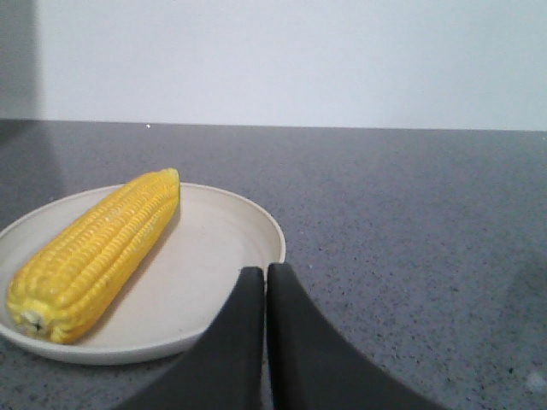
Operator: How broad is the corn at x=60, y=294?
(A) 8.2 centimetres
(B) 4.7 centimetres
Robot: (B) 4.7 centimetres
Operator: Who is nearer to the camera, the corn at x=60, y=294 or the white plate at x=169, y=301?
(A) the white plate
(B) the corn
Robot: (B) the corn
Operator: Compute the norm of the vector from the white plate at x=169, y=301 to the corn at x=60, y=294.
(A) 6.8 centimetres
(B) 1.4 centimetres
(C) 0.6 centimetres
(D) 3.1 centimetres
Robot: (A) 6.8 centimetres
